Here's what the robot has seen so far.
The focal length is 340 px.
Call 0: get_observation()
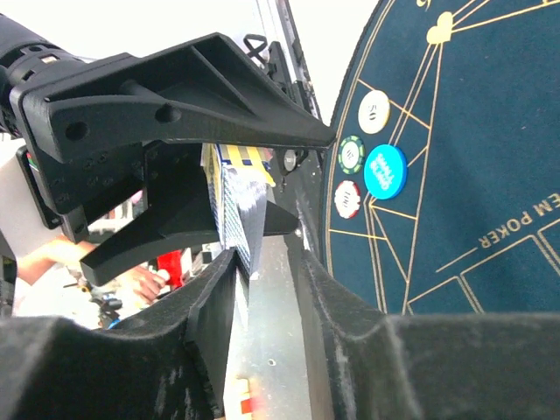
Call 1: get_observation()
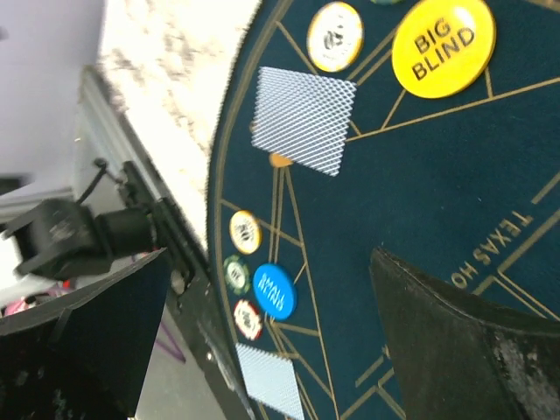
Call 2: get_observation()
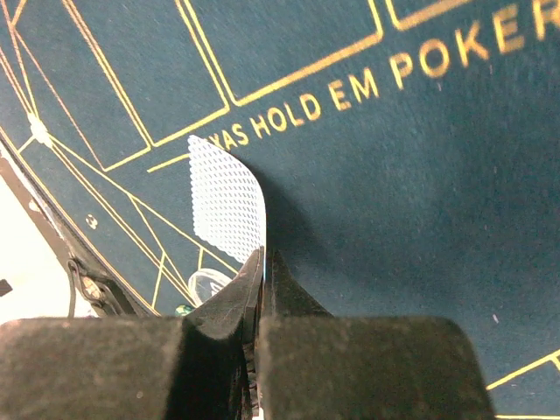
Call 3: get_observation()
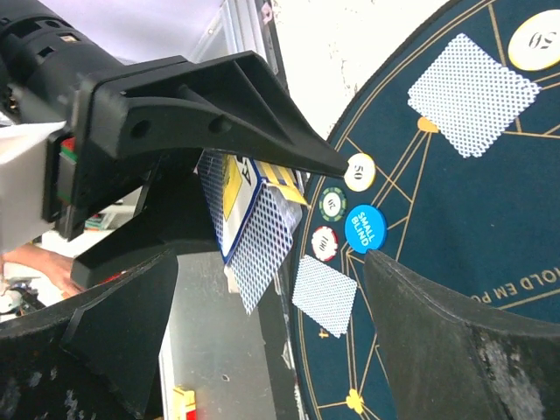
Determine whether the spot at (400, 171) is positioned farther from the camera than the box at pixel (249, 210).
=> Yes.
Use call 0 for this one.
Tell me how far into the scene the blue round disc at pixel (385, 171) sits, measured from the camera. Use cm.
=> 31.4
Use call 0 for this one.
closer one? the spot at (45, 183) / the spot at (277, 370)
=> spot at (45, 183)
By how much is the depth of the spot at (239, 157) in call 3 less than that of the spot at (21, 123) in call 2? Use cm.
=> 7.6
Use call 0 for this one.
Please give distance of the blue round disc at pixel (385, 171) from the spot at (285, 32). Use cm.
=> 30.4
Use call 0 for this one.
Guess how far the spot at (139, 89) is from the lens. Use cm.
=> 13.4
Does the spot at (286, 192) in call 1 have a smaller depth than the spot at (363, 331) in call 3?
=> Yes.
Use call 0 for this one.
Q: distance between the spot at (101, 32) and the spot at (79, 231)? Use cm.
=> 63.9
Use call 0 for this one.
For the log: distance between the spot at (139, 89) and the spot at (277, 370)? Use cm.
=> 51.2
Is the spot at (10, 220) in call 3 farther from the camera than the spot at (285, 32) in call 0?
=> No.
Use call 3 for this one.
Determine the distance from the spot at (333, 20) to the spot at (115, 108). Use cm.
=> 38.1
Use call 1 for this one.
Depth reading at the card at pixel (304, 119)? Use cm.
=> 25.0
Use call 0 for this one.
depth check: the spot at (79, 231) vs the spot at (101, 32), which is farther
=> spot at (101, 32)
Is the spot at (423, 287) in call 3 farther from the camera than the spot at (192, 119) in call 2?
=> No.
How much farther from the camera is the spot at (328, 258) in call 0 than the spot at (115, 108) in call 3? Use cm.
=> 30.7
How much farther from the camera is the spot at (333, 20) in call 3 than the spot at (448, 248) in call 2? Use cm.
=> 29.7
